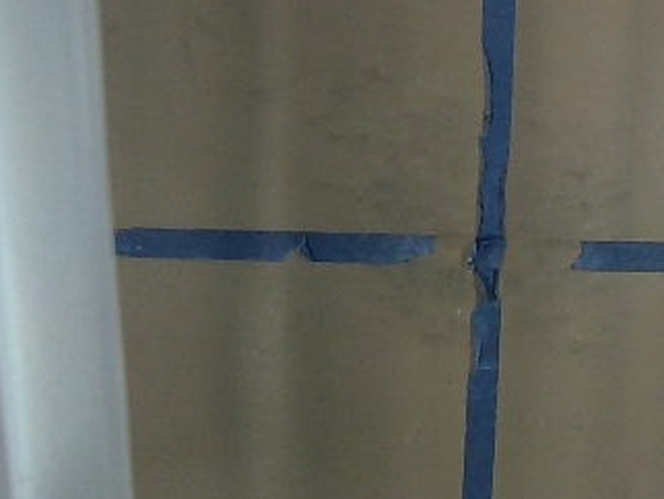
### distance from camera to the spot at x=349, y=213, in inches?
11.9 in

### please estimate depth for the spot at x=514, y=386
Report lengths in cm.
31.6 cm

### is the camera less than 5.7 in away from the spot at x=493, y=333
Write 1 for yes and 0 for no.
0

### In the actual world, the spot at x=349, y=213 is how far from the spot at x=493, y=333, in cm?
6.2 cm

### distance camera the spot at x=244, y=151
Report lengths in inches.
11.8 in

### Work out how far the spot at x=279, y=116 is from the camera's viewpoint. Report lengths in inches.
11.6 in

